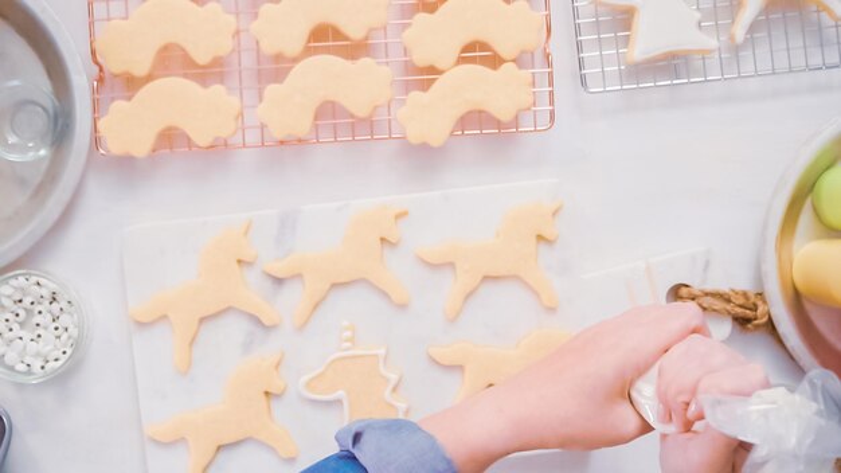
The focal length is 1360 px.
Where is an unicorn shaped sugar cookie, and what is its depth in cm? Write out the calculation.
Location: (208, 293)
Edges: (172, 328), (254, 250)
Size in pixels = sqrt((254 - 172)**2 + (328 - 250)**2) = 113 px
True size ~ 7.9 cm
Depth = focal length * true size / size in pixels = 1360 * 7.9 / 113 = 95.1 cm
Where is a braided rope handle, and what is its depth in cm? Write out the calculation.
Location: (730, 304)
Edges: (677, 289), (770, 315)
Size in pixels = sqrt((770 - 677)**2 + (315 - 289)**2) = 97 px
True size ~ 6.7 cm
Depth = focal length * true size / size in pixels = 1360 * 6.7 / 97 = 93.9 cm
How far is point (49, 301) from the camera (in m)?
0.95
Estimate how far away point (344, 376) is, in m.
0.95
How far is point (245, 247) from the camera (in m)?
0.95
